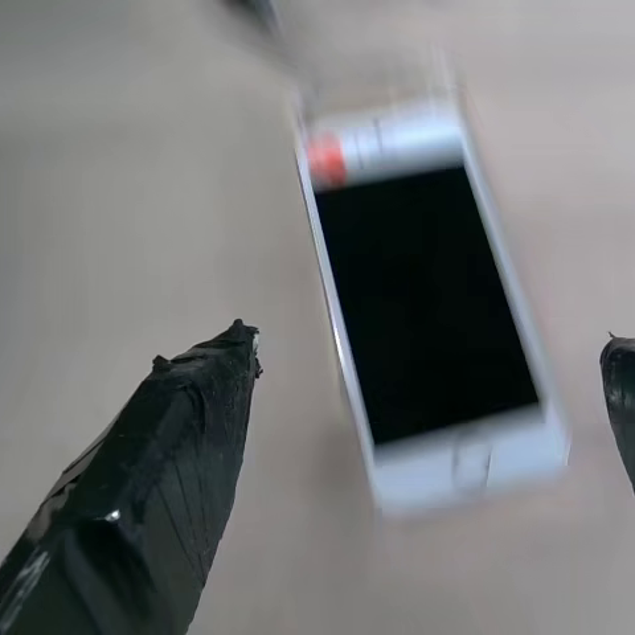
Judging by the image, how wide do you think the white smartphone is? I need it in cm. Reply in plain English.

The white smartphone is approximately 5.9cm in width.

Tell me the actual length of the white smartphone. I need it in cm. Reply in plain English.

The estimate for the length of the white smartphone is 12.9cm.

